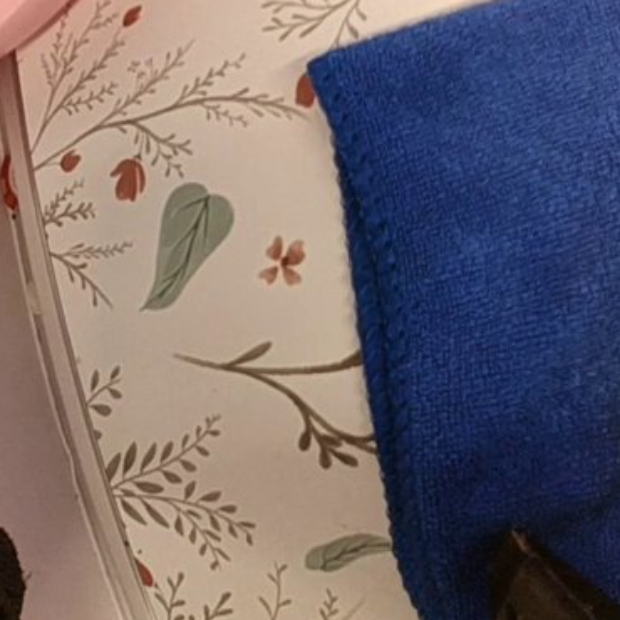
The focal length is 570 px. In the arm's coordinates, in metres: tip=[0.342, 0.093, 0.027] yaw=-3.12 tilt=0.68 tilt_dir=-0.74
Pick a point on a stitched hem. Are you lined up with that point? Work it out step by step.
Stitched hem: pixel (369, 272)
Going straight down, the gripper lands at: (317, 524)
Error right in the image ≈ 0.012 m
Error up in the image ≈ 0.055 m
Image right, in the arm's axes = (cos(yaw), sin(yaw)) = (cos(-3.12), sin(-3.12)) = (-1.000, -0.022)
Image up, in the arm's axes = (-sin(yaw), cos(yaw)) = (0.022, -1.000)
Move = error right * image right + error up * image up = 0.012 * (-1.000, -0.022) + 0.055 * (0.022, -1.000) = (-0.011, -0.055) m
New position = tip + move = (0.342, 0.093) + (-0.011, -0.055) = (0.331, 0.038) m
Length of the move = sqrt((-0.011)^2 + (-0.055)^2) = 0.056 m
Lined up (within 0.02 m)? 0.056 >= 0.02, so no
